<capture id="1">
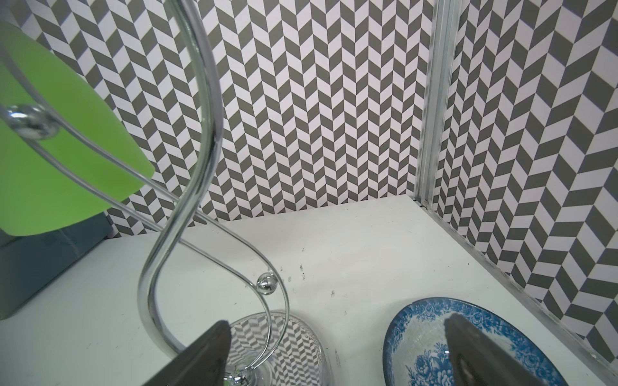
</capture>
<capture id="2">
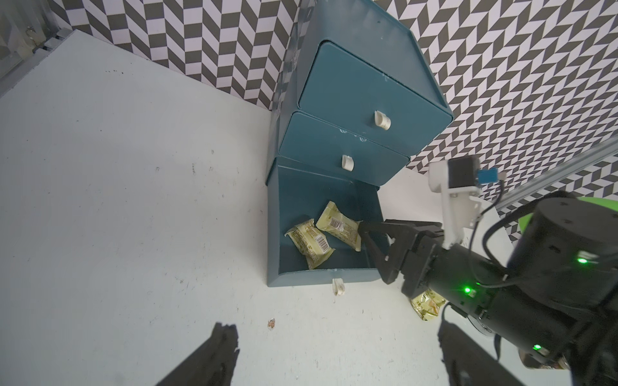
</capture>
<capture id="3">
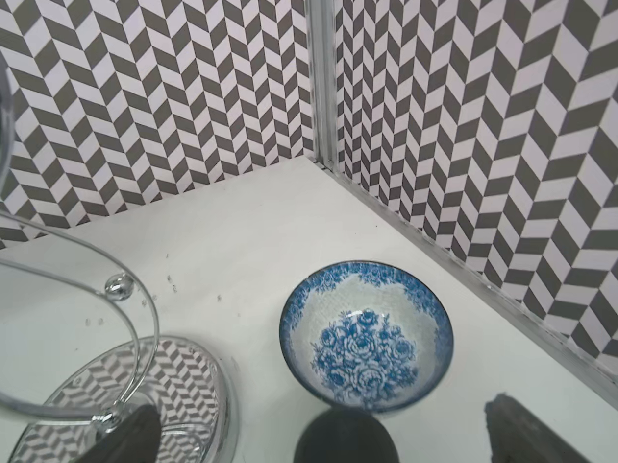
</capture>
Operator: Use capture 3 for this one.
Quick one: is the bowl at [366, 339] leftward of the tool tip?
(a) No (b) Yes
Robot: a
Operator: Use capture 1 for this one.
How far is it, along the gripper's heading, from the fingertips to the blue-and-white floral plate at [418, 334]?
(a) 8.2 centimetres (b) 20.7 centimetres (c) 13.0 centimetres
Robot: a
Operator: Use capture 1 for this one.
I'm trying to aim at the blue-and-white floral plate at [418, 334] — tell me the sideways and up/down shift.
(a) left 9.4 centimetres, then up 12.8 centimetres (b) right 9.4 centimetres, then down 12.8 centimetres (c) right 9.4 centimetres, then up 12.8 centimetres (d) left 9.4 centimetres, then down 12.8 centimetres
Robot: b
